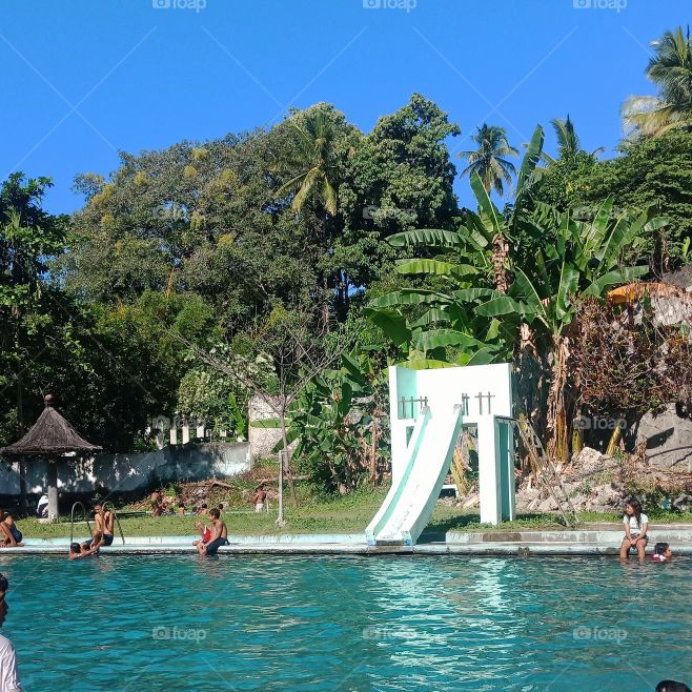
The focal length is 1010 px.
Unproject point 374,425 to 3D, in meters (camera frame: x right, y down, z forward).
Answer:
(0.82, 2.24, 28.47)

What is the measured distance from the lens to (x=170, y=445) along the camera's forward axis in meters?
34.4

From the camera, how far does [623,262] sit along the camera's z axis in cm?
2931

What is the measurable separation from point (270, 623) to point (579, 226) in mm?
15869

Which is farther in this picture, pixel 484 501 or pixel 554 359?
pixel 554 359

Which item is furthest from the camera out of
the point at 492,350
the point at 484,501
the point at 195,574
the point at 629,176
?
the point at 629,176

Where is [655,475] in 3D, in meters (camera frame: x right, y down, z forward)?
(6.92, 2.90, 22.36)

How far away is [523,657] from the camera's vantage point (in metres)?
9.95

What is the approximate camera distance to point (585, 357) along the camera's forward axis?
81.6 ft

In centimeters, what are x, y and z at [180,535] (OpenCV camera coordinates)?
(-339, 388, 2063)

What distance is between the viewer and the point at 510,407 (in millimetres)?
21448

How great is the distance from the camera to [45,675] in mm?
9978

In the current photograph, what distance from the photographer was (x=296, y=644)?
10941mm

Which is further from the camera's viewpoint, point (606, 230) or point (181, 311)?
point (181, 311)

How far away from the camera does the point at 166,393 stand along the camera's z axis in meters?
36.1

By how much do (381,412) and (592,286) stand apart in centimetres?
749

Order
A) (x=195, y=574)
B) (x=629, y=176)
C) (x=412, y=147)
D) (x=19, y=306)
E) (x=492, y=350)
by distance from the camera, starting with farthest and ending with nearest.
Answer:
(x=412, y=147) > (x=629, y=176) > (x=19, y=306) > (x=492, y=350) > (x=195, y=574)

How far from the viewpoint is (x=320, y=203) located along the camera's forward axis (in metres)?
45.1

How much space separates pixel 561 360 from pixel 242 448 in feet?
41.0

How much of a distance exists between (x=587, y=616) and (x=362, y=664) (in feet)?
10.8

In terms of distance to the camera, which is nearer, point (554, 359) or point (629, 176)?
point (554, 359)

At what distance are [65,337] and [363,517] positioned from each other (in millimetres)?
11885

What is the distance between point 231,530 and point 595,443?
37.2 feet
